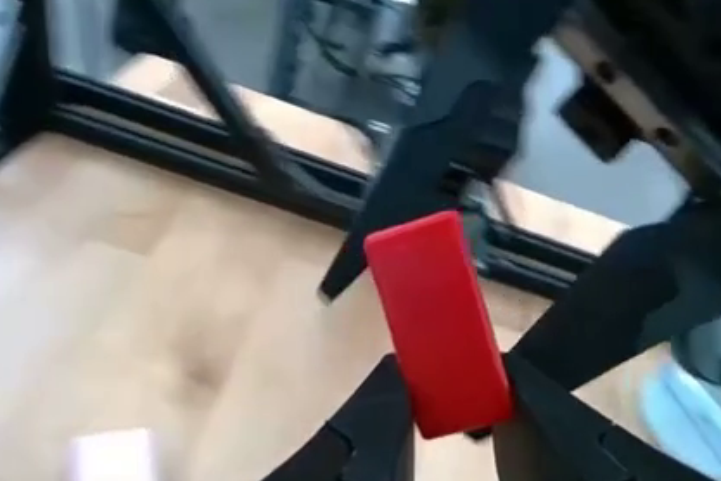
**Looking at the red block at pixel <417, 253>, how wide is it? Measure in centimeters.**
Probably around 1.6 cm.

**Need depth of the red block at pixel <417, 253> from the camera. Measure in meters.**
Somewhere near 0.092 m.

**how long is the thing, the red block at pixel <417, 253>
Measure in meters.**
0.035 m or so.

